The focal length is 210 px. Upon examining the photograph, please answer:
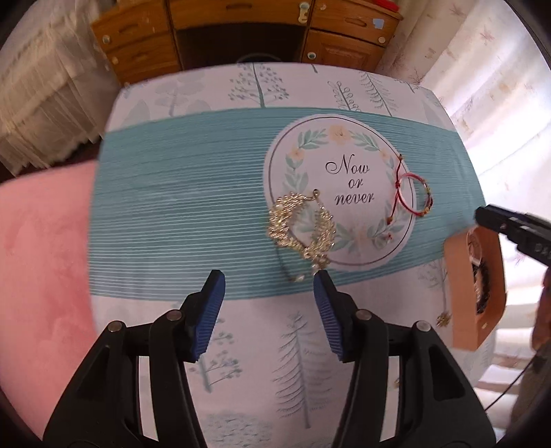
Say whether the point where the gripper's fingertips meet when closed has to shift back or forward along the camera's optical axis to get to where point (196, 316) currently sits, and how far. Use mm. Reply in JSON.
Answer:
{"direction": "back", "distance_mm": 54}

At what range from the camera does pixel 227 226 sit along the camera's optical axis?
0.214m

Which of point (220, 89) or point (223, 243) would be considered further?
point (220, 89)

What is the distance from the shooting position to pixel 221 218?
21.5cm

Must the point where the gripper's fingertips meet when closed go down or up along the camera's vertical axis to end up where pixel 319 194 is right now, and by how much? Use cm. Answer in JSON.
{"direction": "up", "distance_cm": 5.8}

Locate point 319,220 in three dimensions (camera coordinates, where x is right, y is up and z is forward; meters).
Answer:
(0.053, -0.005, 0.222)

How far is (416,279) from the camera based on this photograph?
0.210m

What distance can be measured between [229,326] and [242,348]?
0.088 ft

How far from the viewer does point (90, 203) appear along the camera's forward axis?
20.6cm

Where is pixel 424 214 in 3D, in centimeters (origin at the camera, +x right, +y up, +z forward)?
(21.1, 0.2, 23.3)

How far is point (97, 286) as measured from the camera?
0.180m

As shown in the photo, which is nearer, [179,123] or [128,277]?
[128,277]

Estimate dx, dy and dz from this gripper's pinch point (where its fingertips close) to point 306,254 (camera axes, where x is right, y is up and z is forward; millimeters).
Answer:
(37, -4, 74)

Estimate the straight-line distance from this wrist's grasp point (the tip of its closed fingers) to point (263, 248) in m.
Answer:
0.080

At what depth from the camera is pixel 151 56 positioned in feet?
1.923

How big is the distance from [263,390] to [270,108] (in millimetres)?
342

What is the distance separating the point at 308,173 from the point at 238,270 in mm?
131

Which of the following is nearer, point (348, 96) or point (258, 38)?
point (348, 96)

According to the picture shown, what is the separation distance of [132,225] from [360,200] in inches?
10.48

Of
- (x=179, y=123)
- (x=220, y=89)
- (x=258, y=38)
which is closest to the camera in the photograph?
(x=179, y=123)

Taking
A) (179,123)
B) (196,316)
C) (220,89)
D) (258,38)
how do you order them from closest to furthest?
1. (196,316)
2. (179,123)
3. (220,89)
4. (258,38)

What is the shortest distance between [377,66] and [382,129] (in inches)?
28.88

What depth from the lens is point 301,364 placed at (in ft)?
0.584

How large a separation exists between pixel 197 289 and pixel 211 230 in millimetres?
63

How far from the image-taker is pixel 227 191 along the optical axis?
8.80 inches

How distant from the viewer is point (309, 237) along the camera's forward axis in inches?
8.50

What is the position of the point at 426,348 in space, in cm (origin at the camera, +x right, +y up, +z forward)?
(5.8, -4.9, 5.0)
